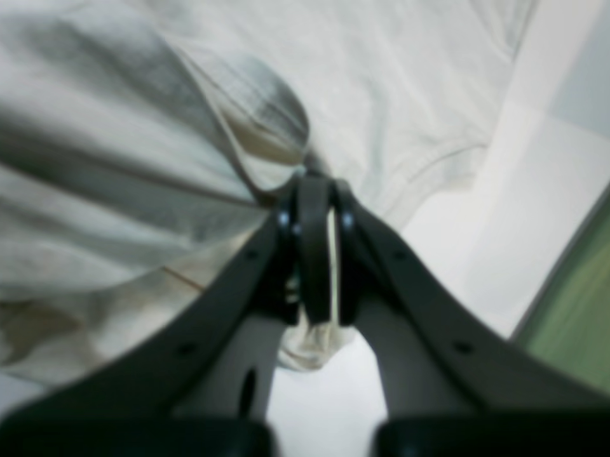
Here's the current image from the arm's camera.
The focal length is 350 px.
1. Estimate depth: pixel (363, 171).
A. 209 mm B. 422 mm
A
2. Estimate depth: pixel (600, 18).
A. 1148 mm B. 257 mm C. 543 mm
B
3. Estimate depth: pixel (330, 337).
A. 53 mm B. 218 mm C. 108 mm
B
4. Estimate depth: pixel (42, 280).
A. 714 mm B. 254 mm C. 151 mm D. 426 mm
C
5. Estimate depth: pixel (463, 22).
A. 106 mm B. 51 mm C. 220 mm D. 25 mm
C
6. Estimate depth: pixel (183, 210).
A. 90 mm B. 163 mm
B
7. Estimate depth: pixel (462, 211).
A. 242 mm B. 113 mm
A
